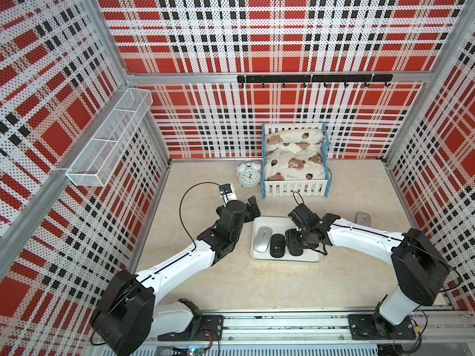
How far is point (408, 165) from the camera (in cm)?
111.6
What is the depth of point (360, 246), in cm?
55.4
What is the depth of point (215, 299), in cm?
81.6
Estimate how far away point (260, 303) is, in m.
0.797
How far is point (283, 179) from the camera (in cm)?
106.1
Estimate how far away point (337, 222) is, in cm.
62.5
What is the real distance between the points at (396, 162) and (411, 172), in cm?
14.5
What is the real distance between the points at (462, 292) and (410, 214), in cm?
35.6
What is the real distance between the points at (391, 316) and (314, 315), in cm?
25.3
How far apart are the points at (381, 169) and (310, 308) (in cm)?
78.4
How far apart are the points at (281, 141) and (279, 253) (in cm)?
51.3
